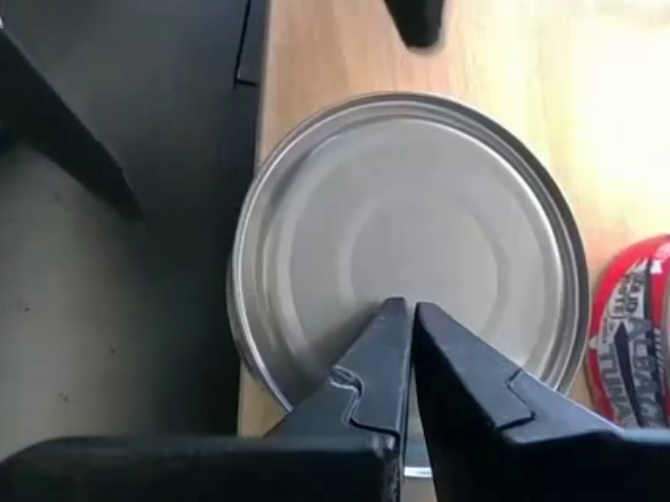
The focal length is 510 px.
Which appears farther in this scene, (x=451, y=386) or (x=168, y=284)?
(x=168, y=284)

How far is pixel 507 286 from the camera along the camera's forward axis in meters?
0.113

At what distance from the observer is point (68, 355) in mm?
227

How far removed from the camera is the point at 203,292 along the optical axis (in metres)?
0.245

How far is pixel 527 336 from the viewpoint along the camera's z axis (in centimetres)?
11.2

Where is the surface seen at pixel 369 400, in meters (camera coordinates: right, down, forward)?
(0.005, 0.019, 0.065)

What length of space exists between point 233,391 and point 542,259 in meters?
0.170

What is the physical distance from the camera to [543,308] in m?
0.114

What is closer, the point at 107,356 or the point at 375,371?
the point at 375,371

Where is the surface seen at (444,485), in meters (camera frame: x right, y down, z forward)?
(0.018, 0.038, 0.081)

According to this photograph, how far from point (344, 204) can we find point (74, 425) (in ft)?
0.593

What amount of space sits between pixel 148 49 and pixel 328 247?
0.200 m

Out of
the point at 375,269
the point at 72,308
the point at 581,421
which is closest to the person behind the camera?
the point at 581,421

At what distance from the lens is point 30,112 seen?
0.077 metres

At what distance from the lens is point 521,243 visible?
115 mm

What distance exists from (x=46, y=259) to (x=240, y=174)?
9.4 cm

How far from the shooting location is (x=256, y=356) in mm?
104
